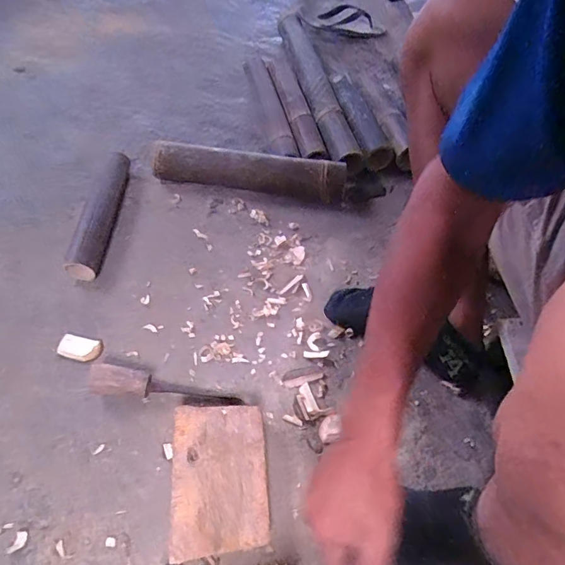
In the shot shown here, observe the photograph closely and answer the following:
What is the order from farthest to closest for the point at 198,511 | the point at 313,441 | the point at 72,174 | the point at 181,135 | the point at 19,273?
the point at 181,135 → the point at 72,174 → the point at 19,273 → the point at 313,441 → the point at 198,511

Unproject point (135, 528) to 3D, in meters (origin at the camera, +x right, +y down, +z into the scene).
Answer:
(-0.179, 0.299, 0.528)

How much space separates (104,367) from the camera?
23.48 inches

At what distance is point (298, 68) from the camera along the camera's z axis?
1.111 m

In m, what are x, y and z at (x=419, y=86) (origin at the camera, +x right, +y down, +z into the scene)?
(0.159, -0.227, 0.503)

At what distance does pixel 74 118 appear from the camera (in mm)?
984

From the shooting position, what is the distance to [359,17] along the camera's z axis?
1.253 m

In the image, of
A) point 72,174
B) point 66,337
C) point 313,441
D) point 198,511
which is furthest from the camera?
point 72,174

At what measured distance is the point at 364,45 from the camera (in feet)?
3.998

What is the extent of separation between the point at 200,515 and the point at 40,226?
23.84 inches

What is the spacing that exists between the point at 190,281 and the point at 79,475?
0.332m

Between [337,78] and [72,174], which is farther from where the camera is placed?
[337,78]

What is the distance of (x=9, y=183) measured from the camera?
858 millimetres

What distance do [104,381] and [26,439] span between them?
12.8 cm

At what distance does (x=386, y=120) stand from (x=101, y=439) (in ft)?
2.633

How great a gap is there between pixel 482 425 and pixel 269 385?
0.986 feet

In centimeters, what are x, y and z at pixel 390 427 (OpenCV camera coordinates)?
(9.2, 12.4, 37.1)

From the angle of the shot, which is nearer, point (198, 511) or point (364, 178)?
point (198, 511)

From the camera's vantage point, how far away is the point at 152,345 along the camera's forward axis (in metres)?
0.676

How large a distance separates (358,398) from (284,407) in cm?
25.2

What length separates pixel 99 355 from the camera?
0.660 metres

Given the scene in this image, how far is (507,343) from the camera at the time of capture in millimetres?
565

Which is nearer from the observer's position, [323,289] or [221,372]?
[221,372]
